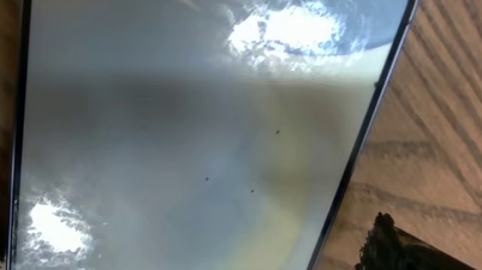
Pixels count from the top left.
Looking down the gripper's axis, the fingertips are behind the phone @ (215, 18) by 0.7 centimetres.
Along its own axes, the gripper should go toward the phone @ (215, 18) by 0.7 centimetres right and 5.3 centimetres up.
